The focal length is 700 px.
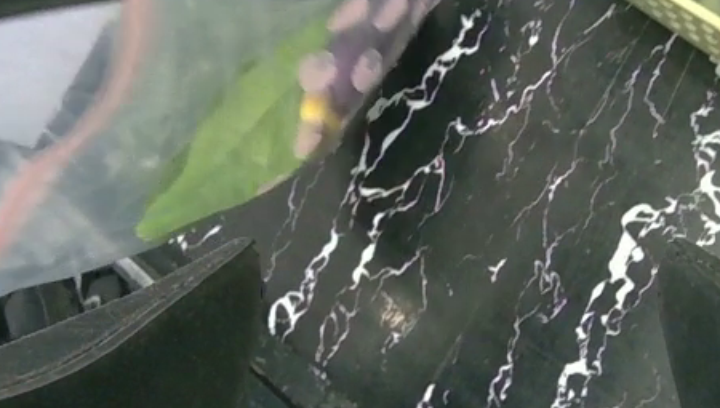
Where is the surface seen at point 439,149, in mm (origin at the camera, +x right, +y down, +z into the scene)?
(58, -39, 497)

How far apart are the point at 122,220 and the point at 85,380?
236 mm

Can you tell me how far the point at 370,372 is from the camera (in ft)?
1.604

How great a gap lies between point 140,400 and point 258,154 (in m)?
0.247

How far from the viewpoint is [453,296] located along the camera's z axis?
0.467 meters

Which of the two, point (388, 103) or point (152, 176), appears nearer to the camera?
point (152, 176)

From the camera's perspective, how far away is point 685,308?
123 mm

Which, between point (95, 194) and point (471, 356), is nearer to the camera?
point (95, 194)

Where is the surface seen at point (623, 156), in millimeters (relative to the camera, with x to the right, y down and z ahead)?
(168, -30, 422)

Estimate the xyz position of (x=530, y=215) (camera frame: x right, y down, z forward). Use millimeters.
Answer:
(113, 8, 449)

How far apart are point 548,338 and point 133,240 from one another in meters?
0.246

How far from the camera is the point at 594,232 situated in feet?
1.385

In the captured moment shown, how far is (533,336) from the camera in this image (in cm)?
43.0

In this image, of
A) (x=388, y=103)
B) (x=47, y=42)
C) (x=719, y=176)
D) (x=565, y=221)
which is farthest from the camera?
(x=388, y=103)

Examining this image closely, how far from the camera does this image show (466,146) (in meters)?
0.485

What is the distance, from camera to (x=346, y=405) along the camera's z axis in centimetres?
49.5

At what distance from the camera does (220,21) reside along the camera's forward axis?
0.897 feet

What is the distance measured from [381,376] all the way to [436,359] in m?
0.043

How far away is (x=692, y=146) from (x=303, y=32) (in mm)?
247

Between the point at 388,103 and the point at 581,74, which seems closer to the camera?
the point at 581,74

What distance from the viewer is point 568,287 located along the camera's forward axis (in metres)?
0.425

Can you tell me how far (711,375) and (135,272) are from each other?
567 mm

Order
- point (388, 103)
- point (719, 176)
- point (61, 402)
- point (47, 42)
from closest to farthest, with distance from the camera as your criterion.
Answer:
point (61, 402)
point (47, 42)
point (719, 176)
point (388, 103)
